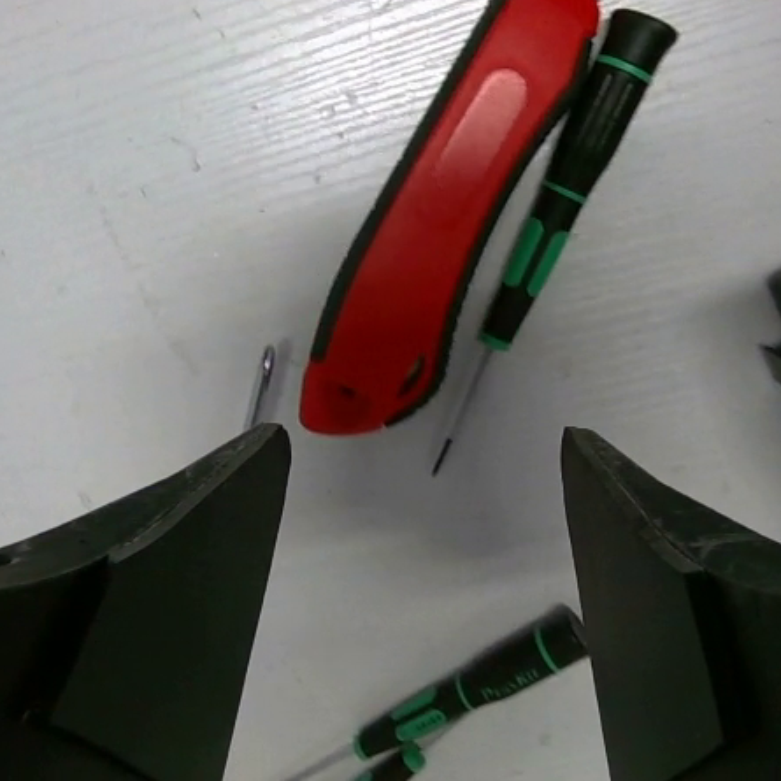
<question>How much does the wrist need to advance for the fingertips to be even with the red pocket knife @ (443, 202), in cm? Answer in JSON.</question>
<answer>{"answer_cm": 6.6}</answer>
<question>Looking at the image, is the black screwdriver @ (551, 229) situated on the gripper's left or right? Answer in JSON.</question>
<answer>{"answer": "right"}</answer>
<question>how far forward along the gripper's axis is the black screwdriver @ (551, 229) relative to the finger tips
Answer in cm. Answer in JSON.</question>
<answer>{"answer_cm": 7.1}</answer>
